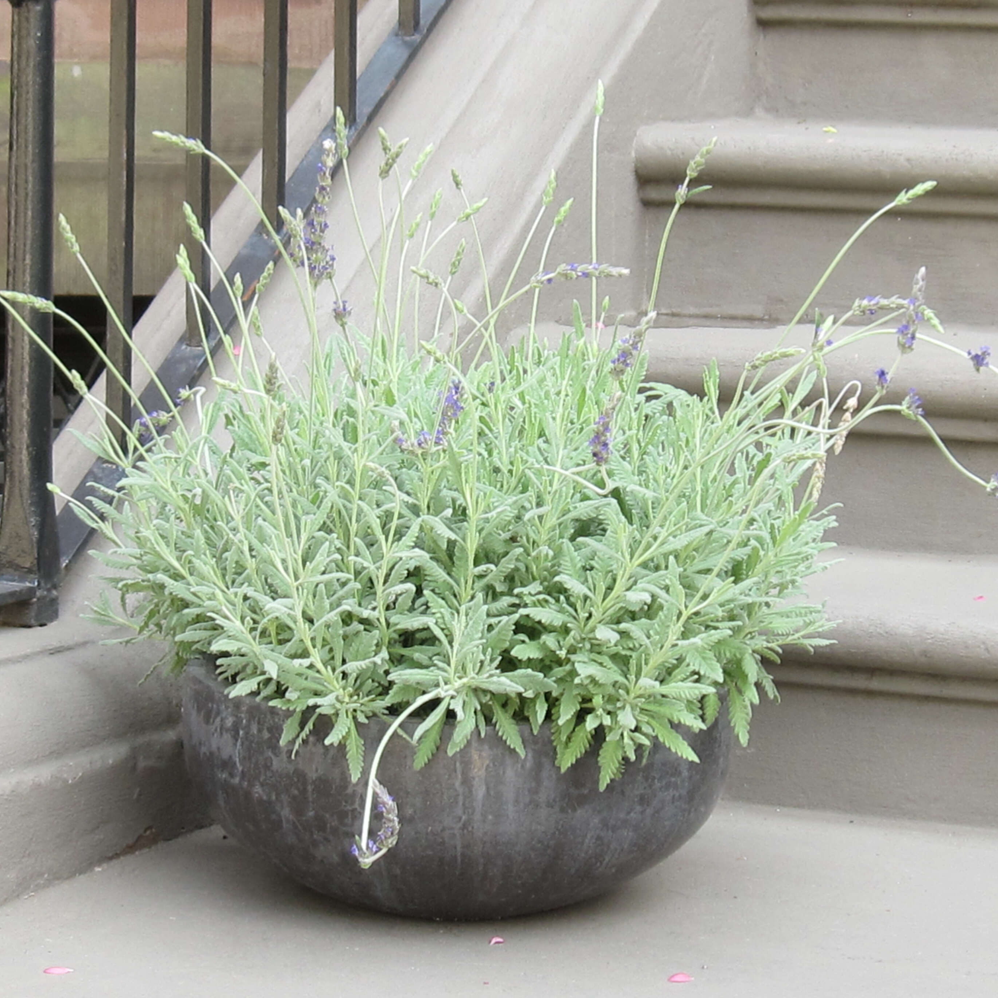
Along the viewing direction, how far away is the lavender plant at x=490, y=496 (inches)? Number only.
73.5
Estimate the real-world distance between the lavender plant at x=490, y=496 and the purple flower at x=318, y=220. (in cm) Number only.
26.0
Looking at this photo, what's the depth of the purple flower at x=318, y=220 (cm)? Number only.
186.9
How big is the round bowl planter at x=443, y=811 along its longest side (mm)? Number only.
408
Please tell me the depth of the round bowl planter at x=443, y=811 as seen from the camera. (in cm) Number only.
187.2
